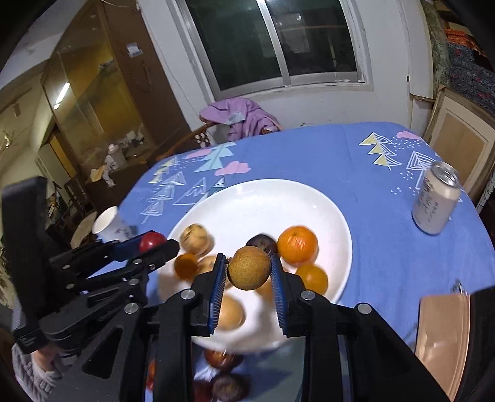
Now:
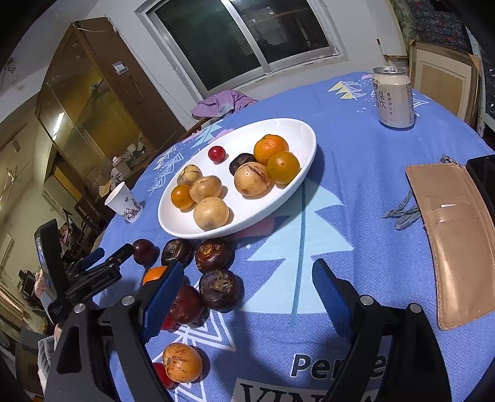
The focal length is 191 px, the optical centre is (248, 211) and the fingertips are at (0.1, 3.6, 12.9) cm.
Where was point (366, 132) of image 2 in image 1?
[395, 227]
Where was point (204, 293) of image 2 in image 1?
[214, 392]
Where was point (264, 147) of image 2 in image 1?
[293, 246]
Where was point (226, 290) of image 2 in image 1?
[235, 394]
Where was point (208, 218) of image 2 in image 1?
[220, 323]
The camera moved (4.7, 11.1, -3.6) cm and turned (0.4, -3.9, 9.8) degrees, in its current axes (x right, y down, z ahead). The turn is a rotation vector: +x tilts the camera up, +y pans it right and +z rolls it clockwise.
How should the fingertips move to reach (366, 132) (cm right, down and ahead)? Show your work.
In image 1: (395, 227)
Lens distortion: too large to triangulate
Estimated depth ~ 23.0 cm
Right of the camera ~ 17.8 cm
Down from the camera ~ -11.9 cm
Offset = (right, down, depth) - fingertips = (17.8, -11.9, 23.0) - (0.1, 3.6, 12.9) = (17.7, -15.5, 10.1) cm
Between the fingers? no
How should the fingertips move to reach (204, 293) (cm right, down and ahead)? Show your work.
In image 1: (214, 392)
Lens distortion: too large to triangulate
Estimated depth ~ 15.9 cm
Right of the camera ~ -4.1 cm
Down from the camera ~ 7.5 cm
Offset = (right, down, depth) - fingertips = (-4.1, 7.5, 15.9) - (0.1, 3.6, 12.9) = (-4.2, 3.9, 3.0) cm
Between the fingers? no
